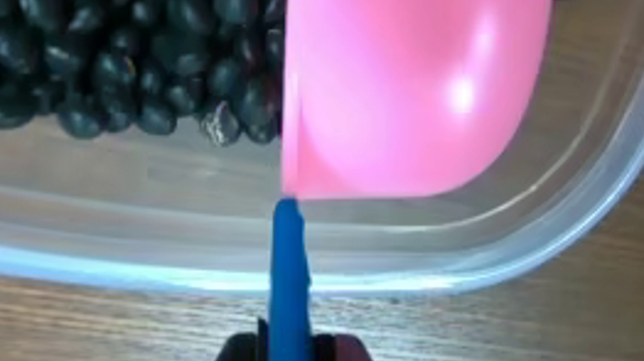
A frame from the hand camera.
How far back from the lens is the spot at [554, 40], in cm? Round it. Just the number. 22
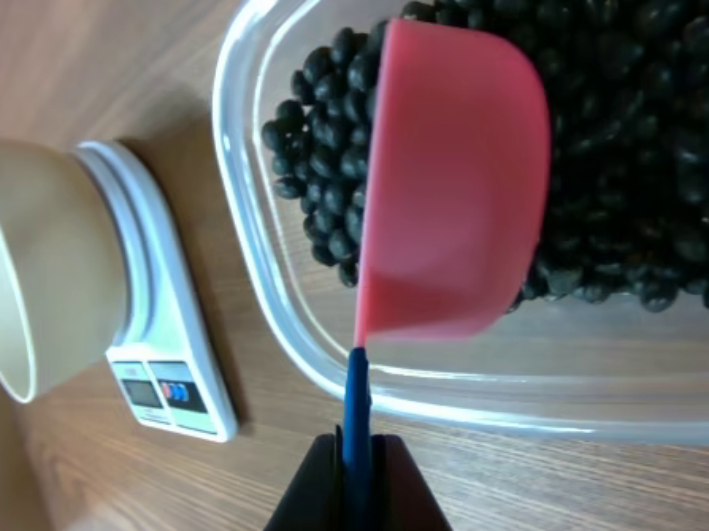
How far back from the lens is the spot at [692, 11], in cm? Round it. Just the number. 10
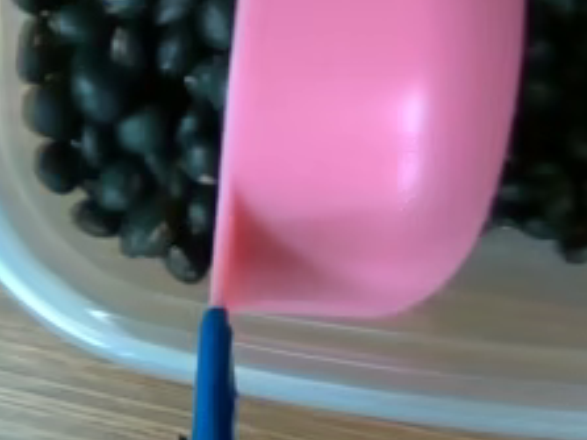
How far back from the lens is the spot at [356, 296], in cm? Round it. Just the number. 11
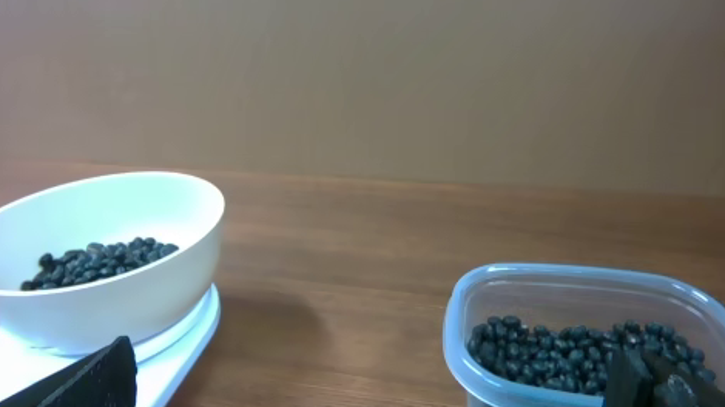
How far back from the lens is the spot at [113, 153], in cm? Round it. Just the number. 72
